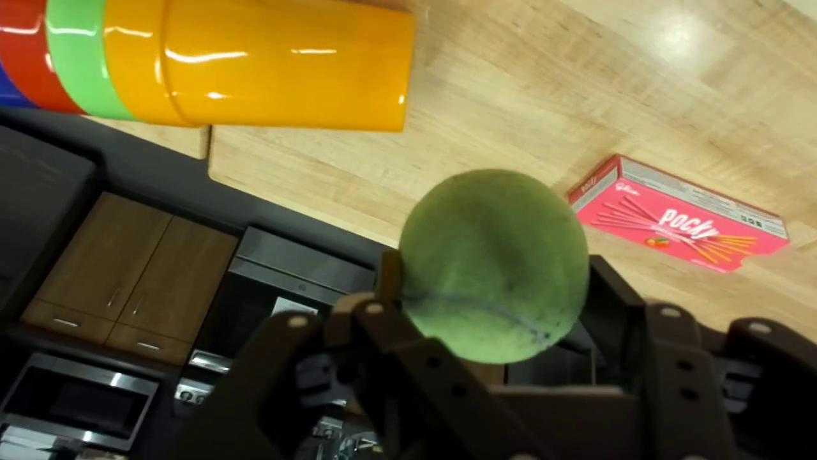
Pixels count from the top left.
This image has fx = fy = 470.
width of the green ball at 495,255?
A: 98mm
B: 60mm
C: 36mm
B

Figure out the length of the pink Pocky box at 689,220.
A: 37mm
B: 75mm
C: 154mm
C

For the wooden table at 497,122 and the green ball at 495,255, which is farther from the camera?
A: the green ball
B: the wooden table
B

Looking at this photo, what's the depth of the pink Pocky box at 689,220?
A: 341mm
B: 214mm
A

